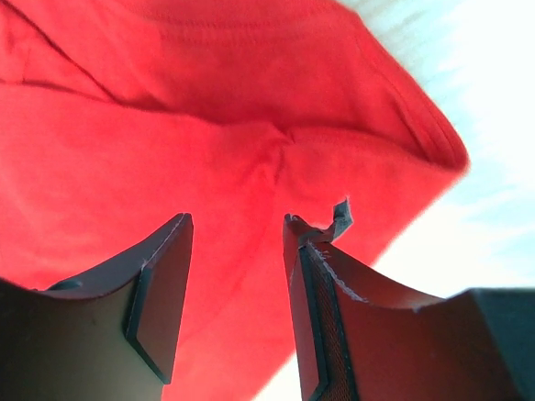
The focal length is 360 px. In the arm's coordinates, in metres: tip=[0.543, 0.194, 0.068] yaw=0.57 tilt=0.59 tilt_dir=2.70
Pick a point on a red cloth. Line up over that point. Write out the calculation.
Red cloth: at (178, 126)
Where the gripper would land: (261, 190)
Error right in the picture ≈ -0.042 m
Error up in the picture ≈ 0.031 m
Picture right, in the arm's axes = (cos(yaw), sin(yaw)) = (cos(0.57), sin(0.57)) = (0.842, 0.540)
Picture up, in the arm's axes = (-sin(yaw), cos(yaw)) = (-0.540, 0.842)
Move = error right × picture right + error up × picture up = -0.042 × (0.842, 0.540) + 0.031 × (-0.540, 0.842) = (-0.052, 0.003) m
New position = tip + move = (0.543, 0.194) + (-0.052, 0.003) = (0.491, 0.197) m
Length of the move = √((-0.052)² + 0.003²) = 0.052 m
Lined up before moving (within 0.02 m)? 0.052 ≥ 0.02, so no
